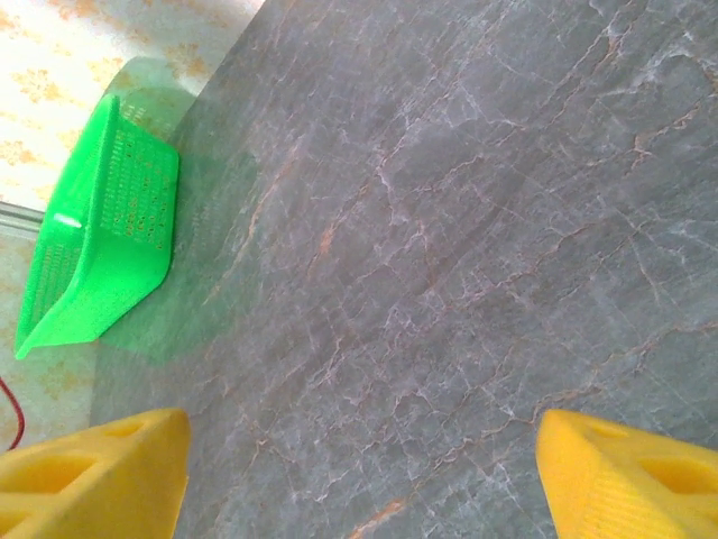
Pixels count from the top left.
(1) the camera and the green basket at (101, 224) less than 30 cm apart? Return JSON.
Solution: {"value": false}
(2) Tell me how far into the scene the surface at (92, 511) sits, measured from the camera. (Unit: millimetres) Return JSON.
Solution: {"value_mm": 62}
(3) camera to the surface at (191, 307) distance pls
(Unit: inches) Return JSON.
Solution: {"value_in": 17.6}
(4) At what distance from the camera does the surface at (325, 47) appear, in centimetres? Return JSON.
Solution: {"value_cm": 36.5}
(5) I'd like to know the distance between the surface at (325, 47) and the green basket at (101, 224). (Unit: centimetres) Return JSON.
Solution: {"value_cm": 28.3}
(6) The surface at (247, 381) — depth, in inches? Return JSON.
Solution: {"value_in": 13.4}
